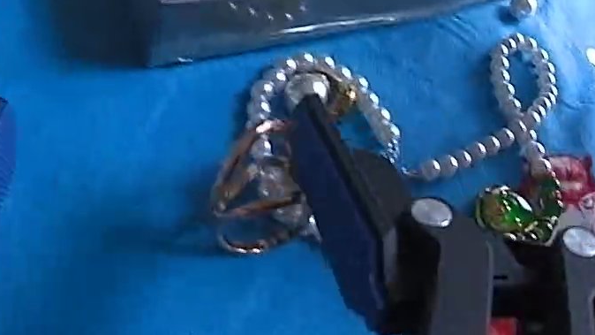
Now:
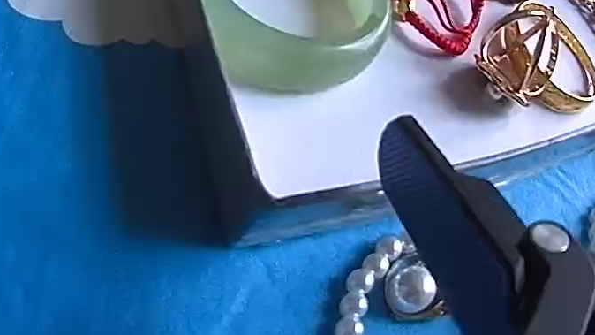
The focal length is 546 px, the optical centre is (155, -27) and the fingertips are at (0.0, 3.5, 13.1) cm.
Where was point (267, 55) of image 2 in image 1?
out of view
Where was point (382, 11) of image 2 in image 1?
out of view
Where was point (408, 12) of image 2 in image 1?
out of view
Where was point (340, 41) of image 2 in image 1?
out of view
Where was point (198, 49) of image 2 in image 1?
out of view
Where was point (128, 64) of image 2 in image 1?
out of view
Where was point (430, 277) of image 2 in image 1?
[319, 84]
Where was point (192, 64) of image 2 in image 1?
out of view
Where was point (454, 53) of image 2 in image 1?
out of view
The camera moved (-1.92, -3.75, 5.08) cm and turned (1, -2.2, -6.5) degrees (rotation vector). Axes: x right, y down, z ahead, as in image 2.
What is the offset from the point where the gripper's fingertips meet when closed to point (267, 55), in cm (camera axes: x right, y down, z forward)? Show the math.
In image 1: out of view, so can't triangulate
Depth by eye ≈ 16.3 cm
Right of the camera = (x − centre x) × depth / focal length = (267 − 155) × 16.3 / 546 = 3.3 cm
Down from the camera = (y − centre y) × depth / focal length = (55 − (-27)) × 16.3 / 546 = 2.4 cm
Offset = (right, down, depth) − fingertips = (3.3, 2.4, 16.3) − (0.0, 3.5, 13.1) = (3.3, -1.1, 3.2) cm
Is that point where the fingertips would close? no
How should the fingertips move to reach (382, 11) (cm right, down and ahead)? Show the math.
In image 1: out of view, so can't triangulate
Depth by eye ≈ 17.9 cm
Right of the camera ≈ 7.9 cm
Down from the camera ≈ 1.4 cm
Offset = (right, down, depth) − fingertips = (7.9, 1.4, 17.9) − (0.0, 3.5, 13.1) = (7.9, -2.1, 4.8) cm
Is that point where the fingertips would close? no
